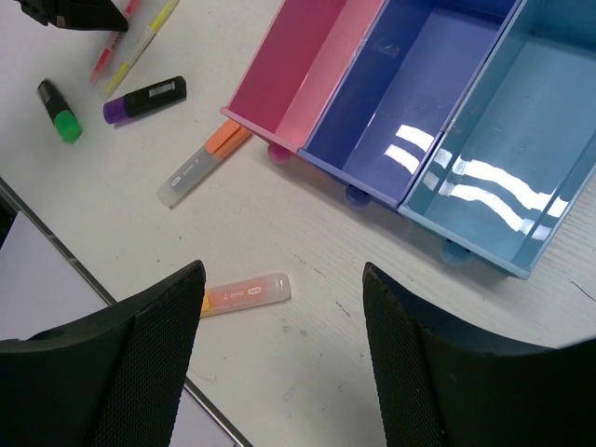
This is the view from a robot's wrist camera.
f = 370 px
[request] What's the lateral misalignment of the highlighter at (x=270, y=289) relative to the jaws? Use mm. Reply in plain English.
[reply] The lateral offset of the highlighter at (x=270, y=289) from the gripper fingertips is 17 mm to the left.
[request] The green-capped marker sideways from the fingers: how far? Use mm. Reply in plain English.
[reply] The lateral offset of the green-capped marker from the gripper fingertips is 278 mm to the left.
[request] What advance is still needed to bring the fingertips level with the highlighter at (x=270, y=289)? Use mm. Reply in plain English.
[reply] To be level with the highlighter at (x=270, y=289), the gripper must still advance 73 mm.
